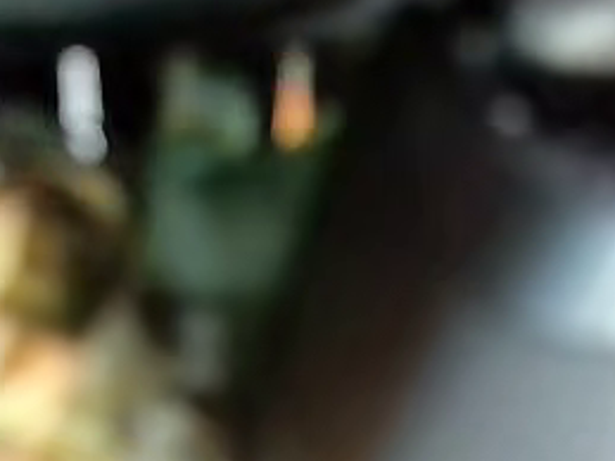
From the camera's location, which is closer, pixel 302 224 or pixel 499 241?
pixel 499 241

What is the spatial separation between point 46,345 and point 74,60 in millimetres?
34

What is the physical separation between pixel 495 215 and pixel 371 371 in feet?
0.055

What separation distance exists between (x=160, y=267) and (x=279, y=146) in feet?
0.067

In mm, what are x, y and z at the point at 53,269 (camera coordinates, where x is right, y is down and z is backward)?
(-32, 5, -86)

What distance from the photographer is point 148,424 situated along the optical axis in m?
0.084

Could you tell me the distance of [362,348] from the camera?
2.43 inches

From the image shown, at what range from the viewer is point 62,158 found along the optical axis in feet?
0.308

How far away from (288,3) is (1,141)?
4.4cm

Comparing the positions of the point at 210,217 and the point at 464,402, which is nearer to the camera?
the point at 464,402

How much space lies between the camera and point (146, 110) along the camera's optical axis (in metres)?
0.093

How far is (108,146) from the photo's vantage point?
0.099 m

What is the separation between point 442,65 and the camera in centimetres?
5.8

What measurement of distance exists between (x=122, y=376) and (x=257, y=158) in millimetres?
31

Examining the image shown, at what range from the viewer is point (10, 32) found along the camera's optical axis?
72 millimetres

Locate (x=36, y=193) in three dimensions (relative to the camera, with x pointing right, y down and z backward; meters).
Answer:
(-0.035, -0.005, -0.088)

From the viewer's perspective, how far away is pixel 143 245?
87 mm

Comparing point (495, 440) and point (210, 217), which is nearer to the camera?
point (495, 440)

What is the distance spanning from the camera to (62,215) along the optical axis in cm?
8.9

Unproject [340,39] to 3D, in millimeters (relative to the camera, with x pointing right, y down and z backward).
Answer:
(3, -20, -80)

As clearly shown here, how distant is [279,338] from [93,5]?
0.037 m
